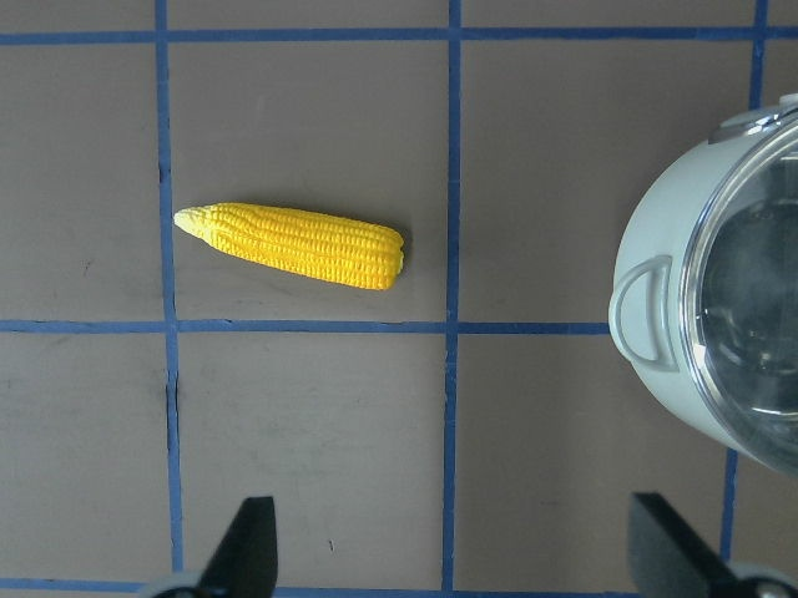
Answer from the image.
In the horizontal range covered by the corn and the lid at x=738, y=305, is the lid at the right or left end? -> Right.
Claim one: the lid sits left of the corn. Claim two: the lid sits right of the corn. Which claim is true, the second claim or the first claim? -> The second claim.
